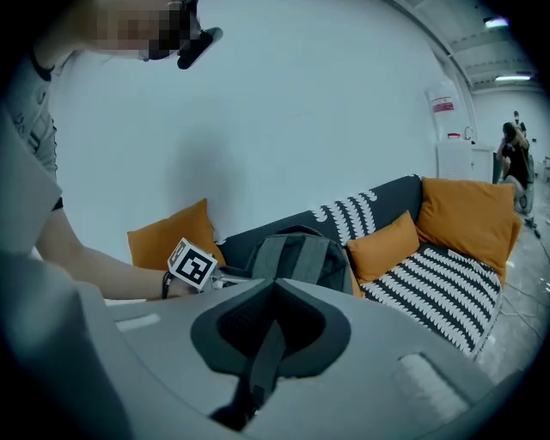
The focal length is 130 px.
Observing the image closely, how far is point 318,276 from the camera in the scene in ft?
0.934

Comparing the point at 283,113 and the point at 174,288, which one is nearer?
the point at 174,288

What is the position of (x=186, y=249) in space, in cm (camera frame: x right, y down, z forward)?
(-16.2, 5.8, 20.8)

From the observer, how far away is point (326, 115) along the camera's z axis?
41.7 centimetres

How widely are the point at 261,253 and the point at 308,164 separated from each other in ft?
1.190

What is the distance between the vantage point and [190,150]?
0.397 m

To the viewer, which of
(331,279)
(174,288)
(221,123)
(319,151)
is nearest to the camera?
(174,288)

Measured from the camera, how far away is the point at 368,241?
1.420 ft

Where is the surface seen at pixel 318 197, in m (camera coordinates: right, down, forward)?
(0.172, -0.084, 0.505)

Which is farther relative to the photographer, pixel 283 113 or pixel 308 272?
pixel 283 113

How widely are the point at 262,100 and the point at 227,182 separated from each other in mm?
335

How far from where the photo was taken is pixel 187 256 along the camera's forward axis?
0.208m

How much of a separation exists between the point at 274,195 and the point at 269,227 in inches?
4.80

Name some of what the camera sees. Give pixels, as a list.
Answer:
- thin webbing strap (263, 362)

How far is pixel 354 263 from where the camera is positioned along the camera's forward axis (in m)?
0.433

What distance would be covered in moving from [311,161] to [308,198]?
0.143 metres

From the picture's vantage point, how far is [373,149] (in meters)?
0.475

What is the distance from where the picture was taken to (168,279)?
191 mm
